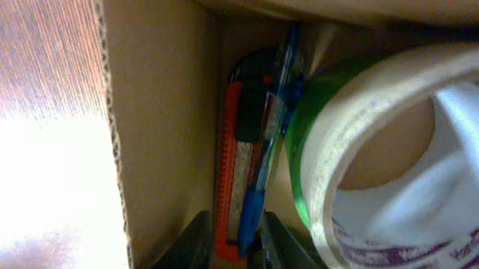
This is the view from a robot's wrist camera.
The pen at [275, 107]: left or right of the hand?
Should be right.
In gripper-forward terms, how far away is the pen at [275, 107] from the tips? Round it.
About 5 centimeters, forward only.
